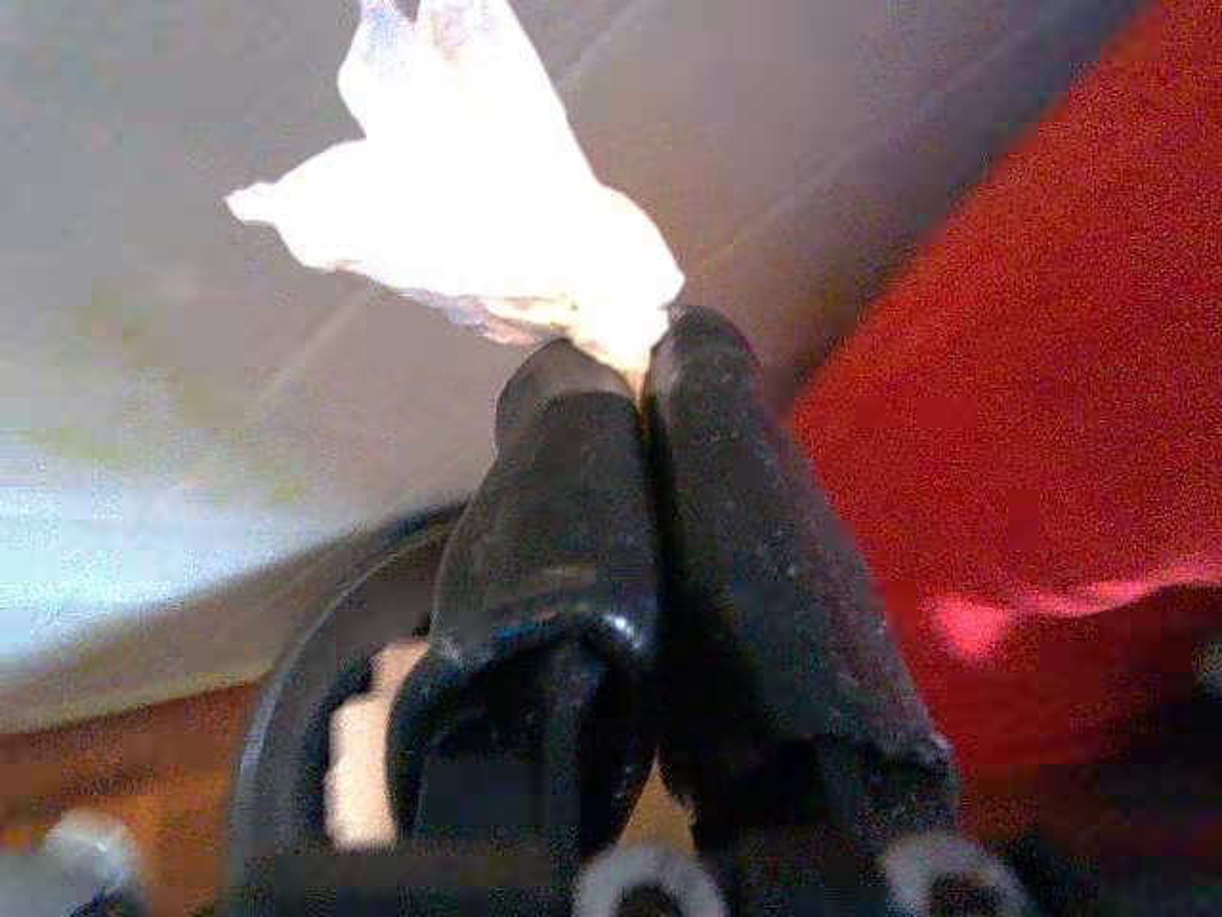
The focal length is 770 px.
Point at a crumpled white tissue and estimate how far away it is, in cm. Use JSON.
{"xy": [470, 201], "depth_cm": 8.7}
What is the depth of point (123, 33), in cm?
14.4
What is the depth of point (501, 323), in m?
0.088
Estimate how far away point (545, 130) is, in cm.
9.0
